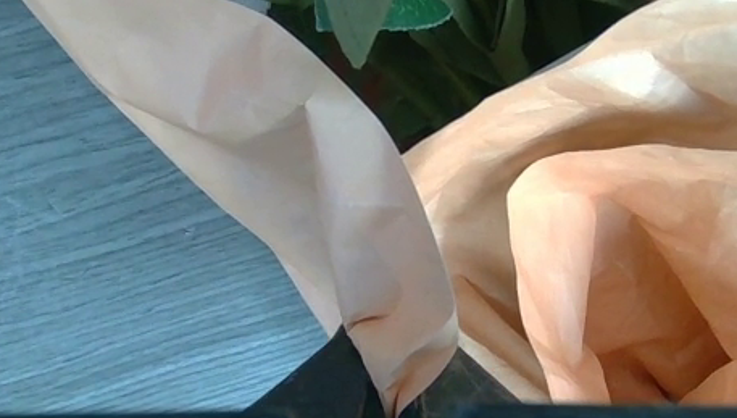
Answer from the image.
range the spot at pixel (147, 309) to the spot at pixel (212, 330) (inches) ... 0.7
which nearer the spot at pixel (212, 330) vs the spot at pixel (83, 76) ... spot at pixel (83, 76)
the spot at pixel (99, 104) z distance from camera (inches) ... 6.0
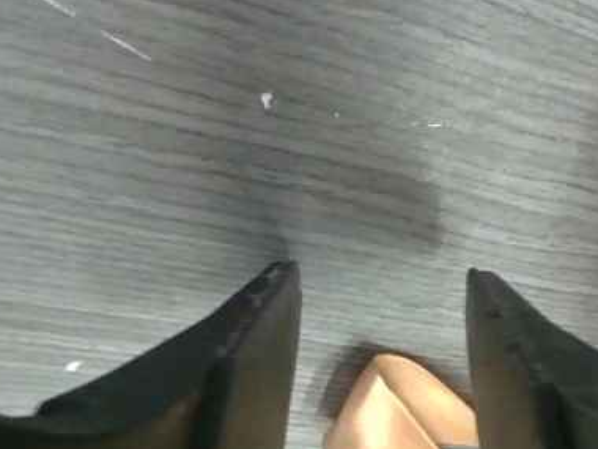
range the spot at pixel (219, 87) to the spot at pixel (458, 159) (inches) ... 2.2
which nearer the spot at pixel (304, 443) vs the spot at pixel (458, 159) ... spot at pixel (458, 159)
the spot at pixel (134, 10) z distance from camera (inches) ... 4.9
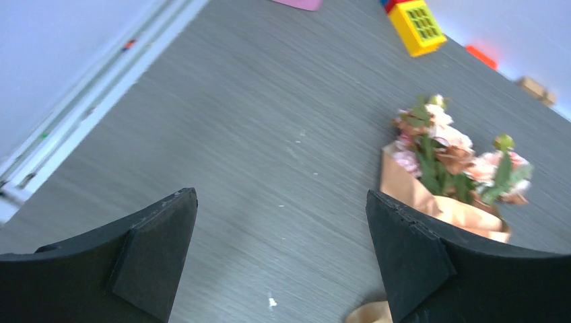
range the spot at pixel (475, 276) to the spot at pixel (242, 249) (inches) ... 13.7
which nearer the spot at pixel (337, 96) vs the spot at pixel (242, 249) ... spot at pixel (242, 249)
the spot at pixel (233, 109) z distance from camera (inches) ... 17.1
